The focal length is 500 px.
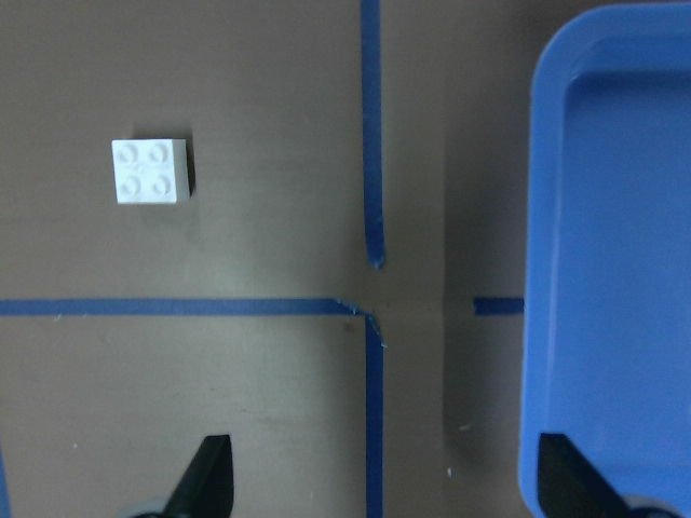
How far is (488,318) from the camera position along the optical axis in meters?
0.282

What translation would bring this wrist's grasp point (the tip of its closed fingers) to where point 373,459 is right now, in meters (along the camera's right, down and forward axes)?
(0.003, 0.062, 0.143)

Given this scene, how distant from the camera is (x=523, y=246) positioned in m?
0.273

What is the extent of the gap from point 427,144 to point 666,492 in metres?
0.234

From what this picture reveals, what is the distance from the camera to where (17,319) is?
29.7 centimetres

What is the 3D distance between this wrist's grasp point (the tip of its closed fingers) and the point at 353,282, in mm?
131

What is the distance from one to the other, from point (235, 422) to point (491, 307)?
0.166 meters

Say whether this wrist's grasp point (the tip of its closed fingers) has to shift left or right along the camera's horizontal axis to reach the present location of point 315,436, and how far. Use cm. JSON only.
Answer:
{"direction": "left", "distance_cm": 3.2}

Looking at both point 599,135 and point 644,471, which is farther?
point 644,471

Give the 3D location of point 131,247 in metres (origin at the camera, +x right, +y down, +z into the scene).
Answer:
(-0.124, -0.008, 0.286)

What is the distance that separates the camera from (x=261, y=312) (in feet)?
0.947

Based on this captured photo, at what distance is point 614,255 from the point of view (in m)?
0.270

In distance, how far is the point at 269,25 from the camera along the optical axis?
0.259 m

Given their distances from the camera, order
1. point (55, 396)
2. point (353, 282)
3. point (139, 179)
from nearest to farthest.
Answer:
1. point (139, 179)
2. point (353, 282)
3. point (55, 396)

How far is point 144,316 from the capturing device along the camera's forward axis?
293mm

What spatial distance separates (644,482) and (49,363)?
1.165 feet

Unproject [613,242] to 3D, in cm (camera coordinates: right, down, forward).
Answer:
(14.2, -1.0, 26.8)

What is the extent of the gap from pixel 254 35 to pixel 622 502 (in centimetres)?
25.2

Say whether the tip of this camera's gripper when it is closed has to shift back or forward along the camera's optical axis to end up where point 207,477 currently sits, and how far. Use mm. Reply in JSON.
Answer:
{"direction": "back", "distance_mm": 39}

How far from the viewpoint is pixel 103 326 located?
0.295 meters

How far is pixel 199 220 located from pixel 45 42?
123 millimetres

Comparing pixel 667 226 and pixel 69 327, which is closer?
pixel 667 226

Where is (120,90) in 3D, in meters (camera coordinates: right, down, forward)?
(-0.123, -0.092, 0.269)

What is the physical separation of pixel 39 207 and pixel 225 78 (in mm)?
130

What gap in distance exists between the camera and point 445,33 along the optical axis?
255 millimetres

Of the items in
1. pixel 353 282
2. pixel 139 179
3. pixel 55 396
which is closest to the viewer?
pixel 139 179

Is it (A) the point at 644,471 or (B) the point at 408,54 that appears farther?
(A) the point at 644,471
